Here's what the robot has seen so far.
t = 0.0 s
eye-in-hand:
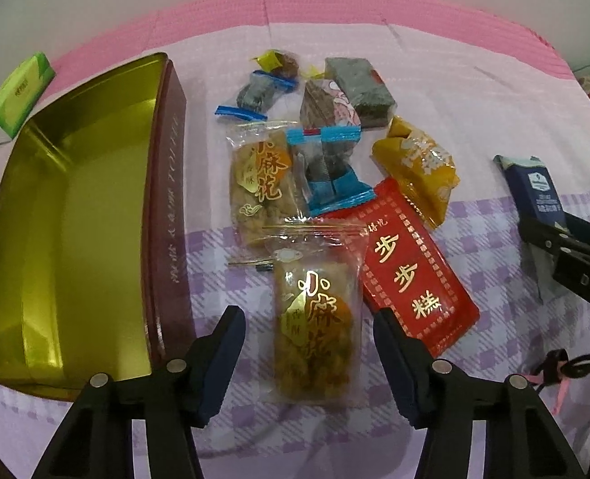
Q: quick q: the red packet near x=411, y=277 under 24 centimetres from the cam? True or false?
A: True
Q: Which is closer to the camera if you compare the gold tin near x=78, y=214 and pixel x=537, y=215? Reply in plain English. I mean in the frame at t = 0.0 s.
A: Pixel x=537, y=215 is nearer the lens.
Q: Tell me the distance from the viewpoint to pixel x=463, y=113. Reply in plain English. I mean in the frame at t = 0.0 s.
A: That's 19.9 centimetres.
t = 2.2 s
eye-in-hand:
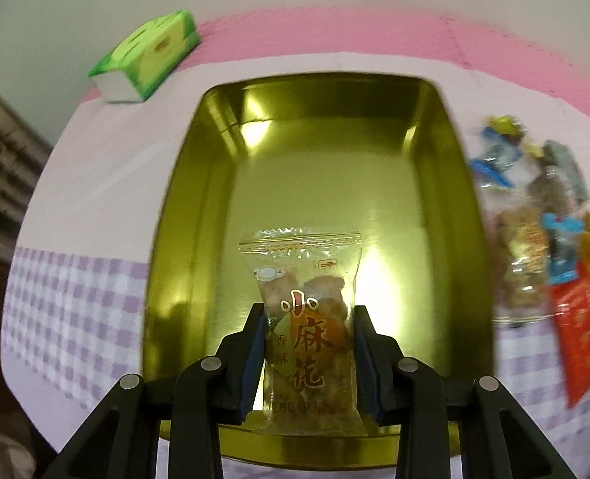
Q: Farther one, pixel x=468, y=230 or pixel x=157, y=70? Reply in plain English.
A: My answer is pixel x=157, y=70.
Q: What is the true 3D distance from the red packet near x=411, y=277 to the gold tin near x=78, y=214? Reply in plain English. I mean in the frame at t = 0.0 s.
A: Best guess: 24.2 centimetres.
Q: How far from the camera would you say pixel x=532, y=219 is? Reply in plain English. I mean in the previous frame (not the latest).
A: Close to 14.7 centimetres.
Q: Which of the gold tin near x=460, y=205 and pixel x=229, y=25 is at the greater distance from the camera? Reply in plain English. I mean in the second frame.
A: Farther: pixel x=229, y=25
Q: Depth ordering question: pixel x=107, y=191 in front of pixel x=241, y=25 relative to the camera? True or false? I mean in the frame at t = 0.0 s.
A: True
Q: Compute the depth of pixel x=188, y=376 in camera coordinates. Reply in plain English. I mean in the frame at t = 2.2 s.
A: Estimated at 7.1 centimetres.
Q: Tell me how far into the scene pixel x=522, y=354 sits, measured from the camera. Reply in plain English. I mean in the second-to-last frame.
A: Around 13.2 centimetres.
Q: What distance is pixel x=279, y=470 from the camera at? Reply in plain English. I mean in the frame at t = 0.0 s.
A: That's 11.6 centimetres.
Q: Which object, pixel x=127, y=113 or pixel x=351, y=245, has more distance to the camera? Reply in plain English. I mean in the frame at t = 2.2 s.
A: Probably pixel x=127, y=113.
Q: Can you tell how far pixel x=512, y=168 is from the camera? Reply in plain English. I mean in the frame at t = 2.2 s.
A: Somewhere near 17.9 centimetres.
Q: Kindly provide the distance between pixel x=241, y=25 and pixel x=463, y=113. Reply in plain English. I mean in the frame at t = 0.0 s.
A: Close to 26.0 centimetres.
